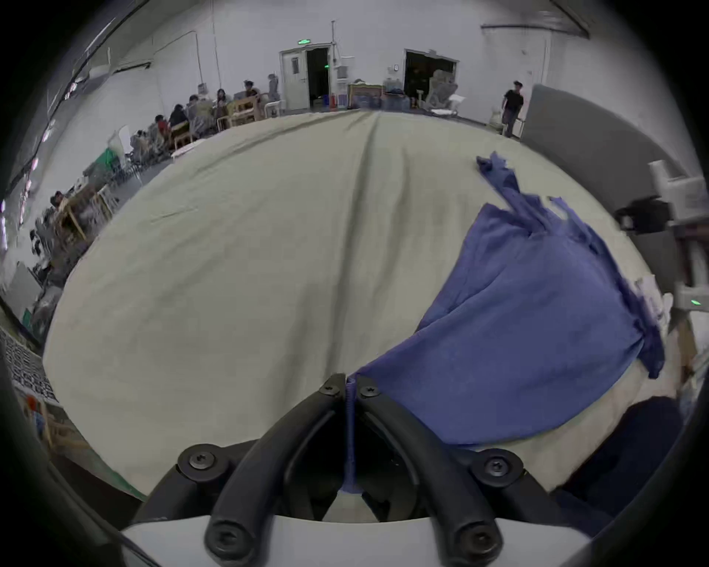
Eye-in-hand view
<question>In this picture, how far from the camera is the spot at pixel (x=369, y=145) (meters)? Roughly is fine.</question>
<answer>0.42 m.</answer>
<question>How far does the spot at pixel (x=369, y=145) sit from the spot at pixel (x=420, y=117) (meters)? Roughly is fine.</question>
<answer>0.77 m.</answer>
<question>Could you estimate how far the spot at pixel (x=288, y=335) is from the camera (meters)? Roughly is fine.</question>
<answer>0.15 m.</answer>
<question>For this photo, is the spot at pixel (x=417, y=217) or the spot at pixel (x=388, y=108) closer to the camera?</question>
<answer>The spot at pixel (x=417, y=217).</answer>
